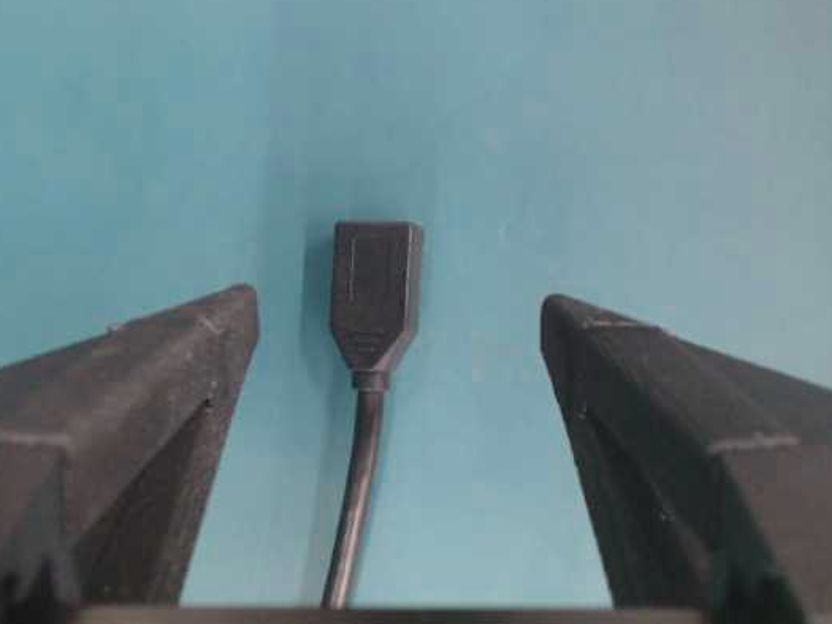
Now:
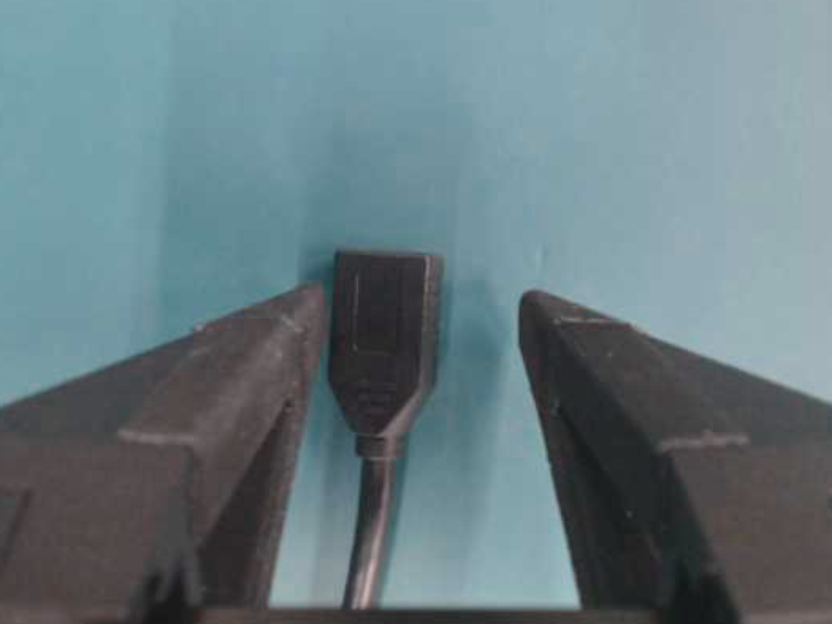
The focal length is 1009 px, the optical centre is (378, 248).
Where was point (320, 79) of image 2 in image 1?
[323, 84]
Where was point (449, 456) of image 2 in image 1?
[429, 393]
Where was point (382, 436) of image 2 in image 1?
[374, 370]
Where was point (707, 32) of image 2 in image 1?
[637, 45]
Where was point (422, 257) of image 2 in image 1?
[405, 226]
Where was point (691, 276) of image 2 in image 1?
[628, 243]
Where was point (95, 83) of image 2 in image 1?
[140, 87]
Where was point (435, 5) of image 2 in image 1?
[416, 24]
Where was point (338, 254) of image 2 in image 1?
[335, 224]
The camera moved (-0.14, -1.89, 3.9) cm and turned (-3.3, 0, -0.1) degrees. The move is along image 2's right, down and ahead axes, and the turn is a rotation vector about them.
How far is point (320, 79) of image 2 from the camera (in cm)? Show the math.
In image 1: (323, 84)
Lens distortion: small
Corrected for the turn = (323, 84) rotated by (3.3, 0, 0.1) degrees = (323, 24)
Shift in y = 24 - 79 = -55 px
Pixels from centre = 24 - 248 = -224 px
Depth = (focal length × move down - pixels from centre × move ahead) / shift = (1009 × (-1.89) - (-224) × 3.9) / (-55) = (-1907.01 - (-873.6)) / (-55) = -1033.41 / (-55) = 18.8 cm
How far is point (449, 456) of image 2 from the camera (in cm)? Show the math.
In image 1: (429, 393)
Lens distortion: small
Corrected for the turn = (429, 393) rotated by (3.3, 0, 0.1) degrees = (428, 334)
Shift in y = 334 - 456 = -122 px
Pixels from centre = 334 - 248 = 86 px
Depth = (focal length × move down - pixels from centre × move ahead) / shift = (1009 × (-1.89) - 86 × 3.9) / (-122) = (-1907.01 - 335.4) / (-122) = -2242.41 / (-122) = 18.4 cm
